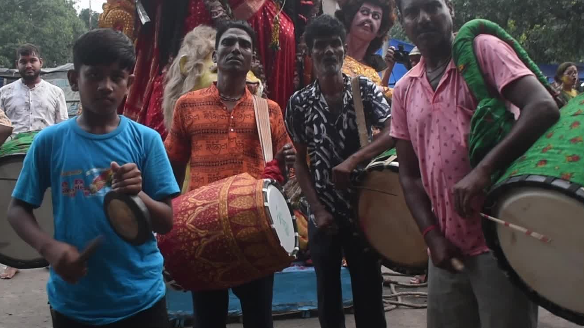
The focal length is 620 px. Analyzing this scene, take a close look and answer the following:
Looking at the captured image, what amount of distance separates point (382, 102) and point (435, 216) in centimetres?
103

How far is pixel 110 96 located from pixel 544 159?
1.33 m

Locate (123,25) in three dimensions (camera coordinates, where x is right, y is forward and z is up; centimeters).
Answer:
(-137, 501, 113)

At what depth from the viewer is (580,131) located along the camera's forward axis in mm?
1645

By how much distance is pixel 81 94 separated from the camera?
6.71 feet

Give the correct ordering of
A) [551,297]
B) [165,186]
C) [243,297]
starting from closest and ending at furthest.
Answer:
1. [551,297]
2. [165,186]
3. [243,297]

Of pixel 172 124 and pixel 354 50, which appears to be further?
pixel 354 50

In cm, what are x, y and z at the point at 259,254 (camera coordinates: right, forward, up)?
(-13, 244, -36)

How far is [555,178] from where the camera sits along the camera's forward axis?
5.14 feet

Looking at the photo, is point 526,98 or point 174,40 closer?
point 526,98

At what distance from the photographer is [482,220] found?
1.79 m

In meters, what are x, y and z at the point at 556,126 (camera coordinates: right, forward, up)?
(0.74, 1.73, 0.10)

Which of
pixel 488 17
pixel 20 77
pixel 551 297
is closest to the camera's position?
pixel 551 297

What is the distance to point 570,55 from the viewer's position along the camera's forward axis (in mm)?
18869

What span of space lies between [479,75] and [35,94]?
5.05 metres

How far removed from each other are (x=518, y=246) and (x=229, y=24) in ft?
6.21

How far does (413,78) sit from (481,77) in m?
0.39

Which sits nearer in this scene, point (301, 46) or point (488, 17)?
point (301, 46)

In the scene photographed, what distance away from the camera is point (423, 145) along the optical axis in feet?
7.27

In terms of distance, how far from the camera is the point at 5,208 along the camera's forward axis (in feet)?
8.85

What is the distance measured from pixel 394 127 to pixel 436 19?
0.44m

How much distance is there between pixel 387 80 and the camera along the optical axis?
5.83 m

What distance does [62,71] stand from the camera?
1937cm
